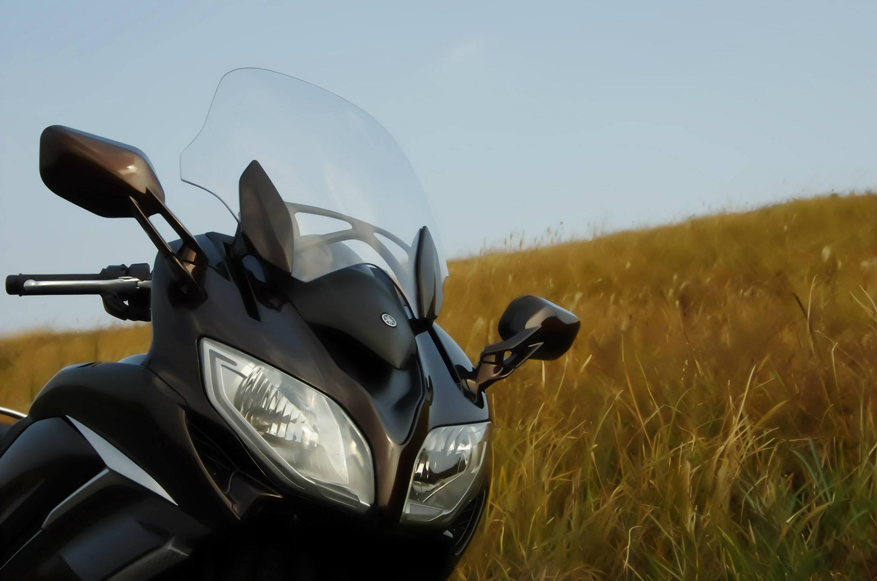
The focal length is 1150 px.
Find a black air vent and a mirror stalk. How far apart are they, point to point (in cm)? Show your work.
Black air vent: at (212, 457), depth ≈ 140.3 cm
Mirror stalk: at (183, 255), depth ≈ 153.2 cm
Difference across the image ≈ 25.8 cm
Depth difference = 153.2 - 140.3 = 12.9 cm
Distance = sqrt(difference across the image^2 + depth difference^2) = sqrt(25.8^2 + 12.9^2) = 28.8 cm
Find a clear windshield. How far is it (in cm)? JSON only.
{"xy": [314, 174], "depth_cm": 161.8}
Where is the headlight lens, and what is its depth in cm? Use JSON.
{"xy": [290, 426], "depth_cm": 136.3}
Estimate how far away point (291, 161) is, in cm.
161.5
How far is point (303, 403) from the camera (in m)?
1.37
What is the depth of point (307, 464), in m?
1.35
